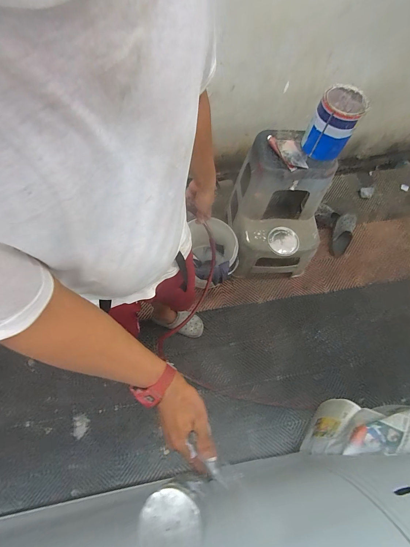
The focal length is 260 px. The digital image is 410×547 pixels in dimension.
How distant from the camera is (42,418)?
48.42 inches

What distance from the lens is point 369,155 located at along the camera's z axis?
1869 millimetres

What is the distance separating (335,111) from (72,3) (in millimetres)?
975

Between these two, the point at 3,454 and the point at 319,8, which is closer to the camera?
the point at 319,8

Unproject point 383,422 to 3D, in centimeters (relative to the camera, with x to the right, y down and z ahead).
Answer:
(59.3, 49.7, 85.9)

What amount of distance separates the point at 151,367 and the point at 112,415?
40.20 inches

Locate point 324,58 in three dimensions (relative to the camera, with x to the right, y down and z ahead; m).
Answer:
(0.549, -0.986, 1.185)

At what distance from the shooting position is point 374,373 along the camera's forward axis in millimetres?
1377

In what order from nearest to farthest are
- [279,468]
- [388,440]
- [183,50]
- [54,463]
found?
[183,50] → [388,440] → [279,468] → [54,463]

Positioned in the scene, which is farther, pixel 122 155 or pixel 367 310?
pixel 367 310

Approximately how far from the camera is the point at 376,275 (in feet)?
5.083

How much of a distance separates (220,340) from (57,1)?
1.379 metres

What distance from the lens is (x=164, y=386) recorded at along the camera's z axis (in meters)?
0.428

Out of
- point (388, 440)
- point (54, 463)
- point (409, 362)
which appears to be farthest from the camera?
point (409, 362)

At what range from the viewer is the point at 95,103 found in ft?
0.645

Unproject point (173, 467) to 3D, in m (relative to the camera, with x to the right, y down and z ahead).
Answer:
(-0.143, 0.886, 1.180)

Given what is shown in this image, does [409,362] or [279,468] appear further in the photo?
[409,362]

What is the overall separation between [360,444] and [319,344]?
2.016 ft

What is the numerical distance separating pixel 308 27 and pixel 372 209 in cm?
111.5

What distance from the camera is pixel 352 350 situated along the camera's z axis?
4.699ft

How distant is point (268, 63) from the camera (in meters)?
1.197

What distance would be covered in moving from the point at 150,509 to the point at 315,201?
1.231m

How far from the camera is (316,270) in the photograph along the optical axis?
5.060ft
